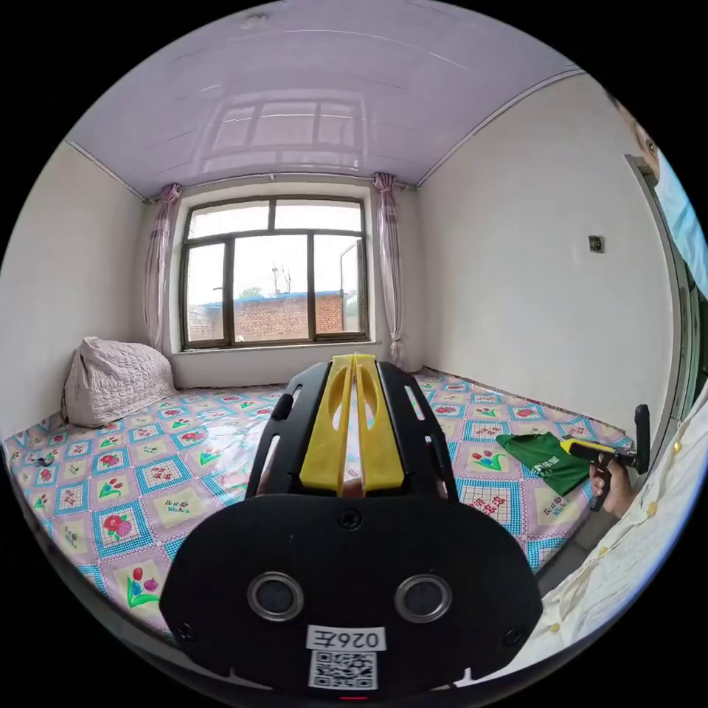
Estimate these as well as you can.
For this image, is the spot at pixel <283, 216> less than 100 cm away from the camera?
no
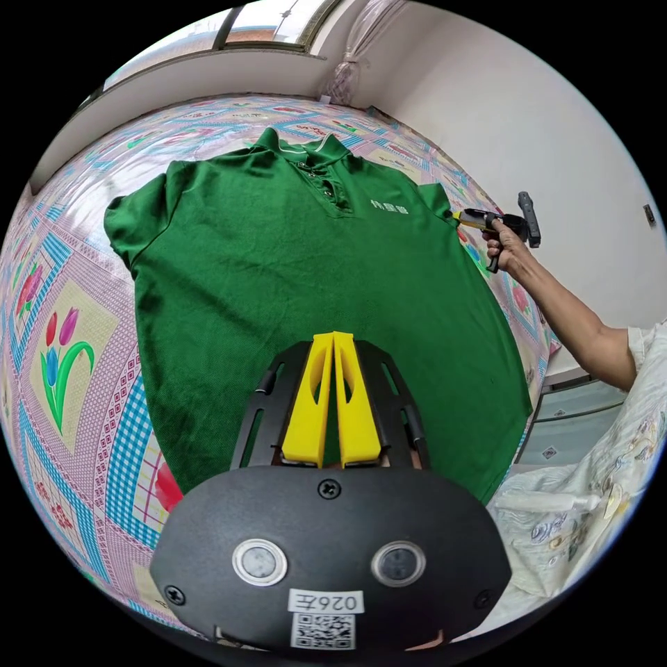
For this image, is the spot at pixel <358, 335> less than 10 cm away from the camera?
no
